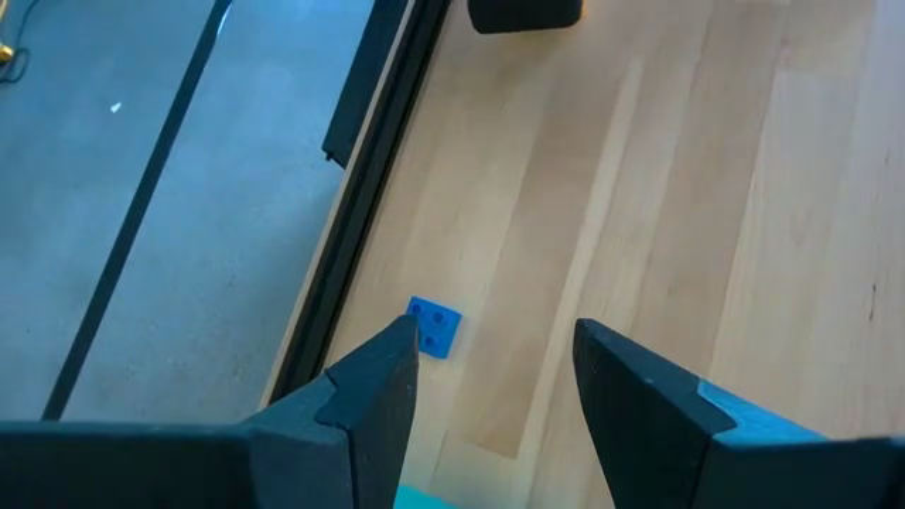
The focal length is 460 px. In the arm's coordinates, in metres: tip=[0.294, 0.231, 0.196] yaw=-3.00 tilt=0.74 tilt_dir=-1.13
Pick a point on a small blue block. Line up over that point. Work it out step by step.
Small blue block: pixel (439, 318)
Where the gripper would land: (554, 394)
Gap right in the picture ≈ -0.069 m
Gap up in the picture ≈ 0.047 m
Picture right, in the arm's axes = (cos(yaw), sin(yaw)) = (cos(-3.00), sin(-3.00)) = (-0.990, -0.141)
Picture up, in the arm's axes = (-sin(yaw), cos(yaw)) = (0.141, -0.990)
Move = gap right × picture right + gap up × picture up = -0.069 × (-0.990, -0.141) + 0.047 × (0.141, -0.990) = (0.075, -0.037) m
Goal = tip + move = (0.294, 0.231) + (0.075, -0.037) = (0.369, 0.194) m
Distance to move = √(0.075² + (-0.037)²) = 0.084 m
Already lined up (within 0.02 m)? 0.084 ≥ 0.02, so no
